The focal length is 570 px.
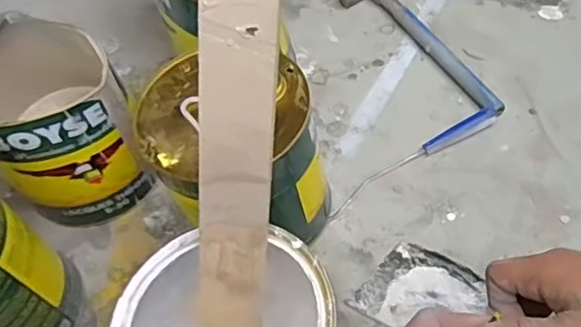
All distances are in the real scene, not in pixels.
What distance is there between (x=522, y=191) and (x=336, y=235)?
24.5 centimetres

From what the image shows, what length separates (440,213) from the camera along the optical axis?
27.58 inches

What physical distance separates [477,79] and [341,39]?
0.731 feet

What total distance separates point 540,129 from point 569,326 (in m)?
0.486

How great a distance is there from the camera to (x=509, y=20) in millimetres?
860

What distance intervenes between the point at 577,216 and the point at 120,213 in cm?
56.6

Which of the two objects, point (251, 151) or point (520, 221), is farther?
point (520, 221)

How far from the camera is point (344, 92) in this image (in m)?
0.827

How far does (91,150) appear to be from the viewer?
661mm

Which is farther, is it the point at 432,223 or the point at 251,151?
the point at 432,223

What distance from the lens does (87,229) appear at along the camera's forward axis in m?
0.776

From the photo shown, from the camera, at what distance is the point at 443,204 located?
0.705 meters

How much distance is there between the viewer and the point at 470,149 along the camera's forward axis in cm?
73.6

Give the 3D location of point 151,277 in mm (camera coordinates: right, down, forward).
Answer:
(-103, 89, 494)

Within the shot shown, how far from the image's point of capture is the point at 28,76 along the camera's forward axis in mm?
729

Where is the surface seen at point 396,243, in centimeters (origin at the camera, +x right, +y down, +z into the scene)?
(13.4, 9.7, 68.9)

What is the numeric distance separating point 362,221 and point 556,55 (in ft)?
1.333

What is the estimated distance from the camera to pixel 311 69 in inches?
33.47

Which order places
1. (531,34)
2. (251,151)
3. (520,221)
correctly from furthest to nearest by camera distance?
(531,34) → (520,221) → (251,151)

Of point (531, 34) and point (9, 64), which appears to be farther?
point (531, 34)

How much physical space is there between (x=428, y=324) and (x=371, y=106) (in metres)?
0.495

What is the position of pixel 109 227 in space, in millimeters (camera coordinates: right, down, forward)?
(-205, 74, 756)

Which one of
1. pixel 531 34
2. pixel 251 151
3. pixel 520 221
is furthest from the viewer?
pixel 531 34
